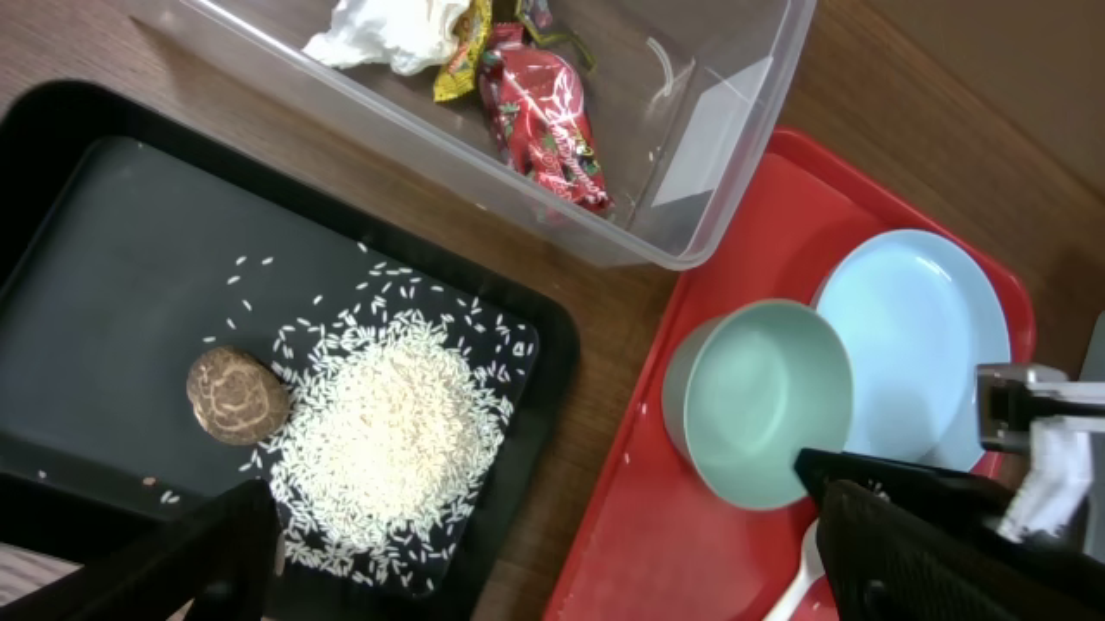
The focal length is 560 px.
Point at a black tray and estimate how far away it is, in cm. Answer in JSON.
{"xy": [116, 266], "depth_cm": 26.8}
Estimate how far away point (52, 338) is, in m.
0.260
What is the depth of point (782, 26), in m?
0.281
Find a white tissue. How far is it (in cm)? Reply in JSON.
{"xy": [385, 31], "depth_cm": 28.6}
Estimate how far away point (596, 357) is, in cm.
34.2
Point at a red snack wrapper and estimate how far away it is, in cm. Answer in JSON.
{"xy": [530, 87], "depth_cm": 29.8}
